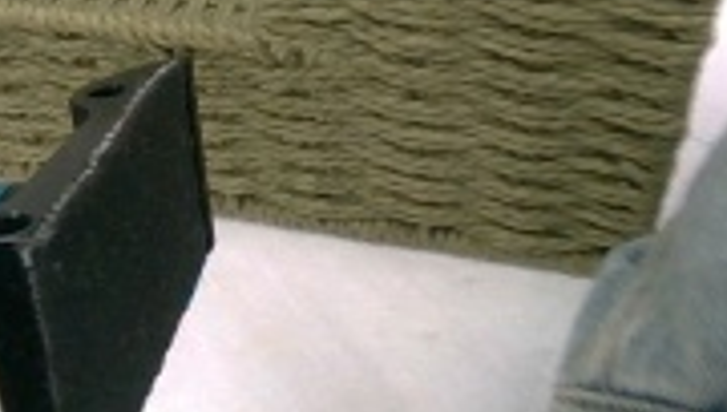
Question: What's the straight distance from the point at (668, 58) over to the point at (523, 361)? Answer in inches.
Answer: Approx. 3.4 in

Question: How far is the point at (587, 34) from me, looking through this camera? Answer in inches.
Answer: Approx. 6.5 in

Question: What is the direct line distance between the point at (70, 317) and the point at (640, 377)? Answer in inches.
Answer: Approx. 3.4 in

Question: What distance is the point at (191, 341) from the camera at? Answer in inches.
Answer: Approx. 8.9 in

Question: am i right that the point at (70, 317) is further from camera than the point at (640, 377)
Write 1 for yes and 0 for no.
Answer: 0

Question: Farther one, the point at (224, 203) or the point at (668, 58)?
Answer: The point at (224, 203)

